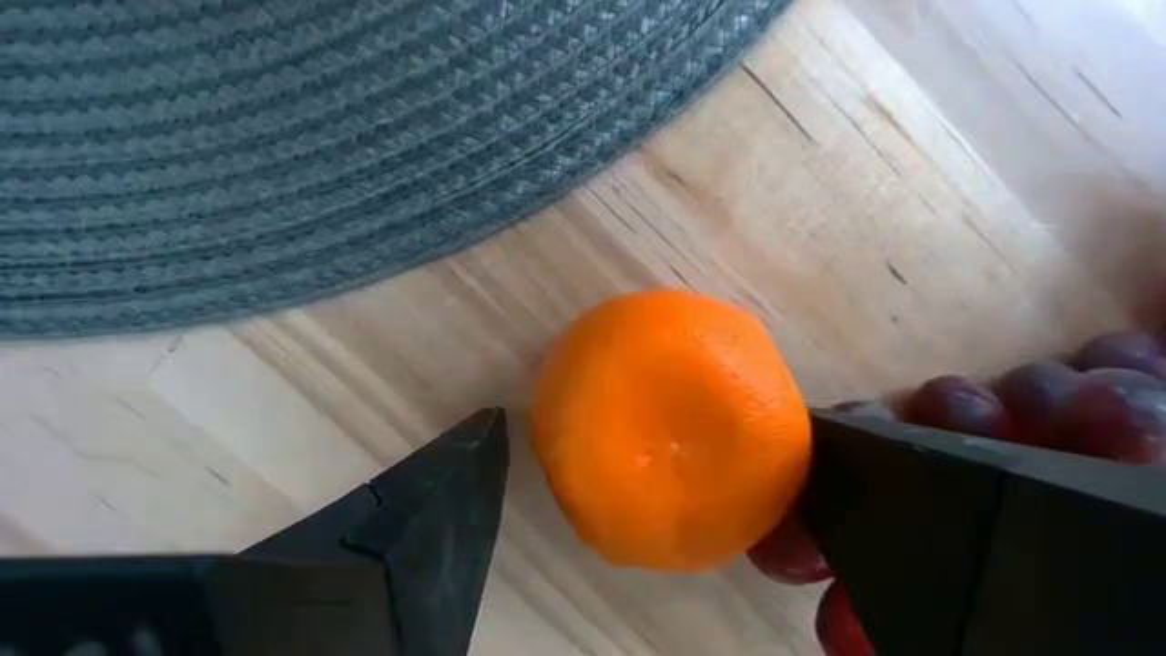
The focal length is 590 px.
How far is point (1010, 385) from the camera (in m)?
0.105
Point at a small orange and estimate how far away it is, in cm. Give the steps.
Location: (669, 418)
Edge pixels: (610, 302), (730, 558)
Apparent size = √((730 - 610)² + (558 - 302)²) = 283 px
True size ≈ 4.2 cm
Depth = focal length · true size / apparent size = 590 · 4.2 / 283 = 8.8 cm
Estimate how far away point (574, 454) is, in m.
0.082
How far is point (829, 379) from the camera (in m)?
0.114
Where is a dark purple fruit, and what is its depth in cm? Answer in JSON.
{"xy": [953, 403], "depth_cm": 10.3}
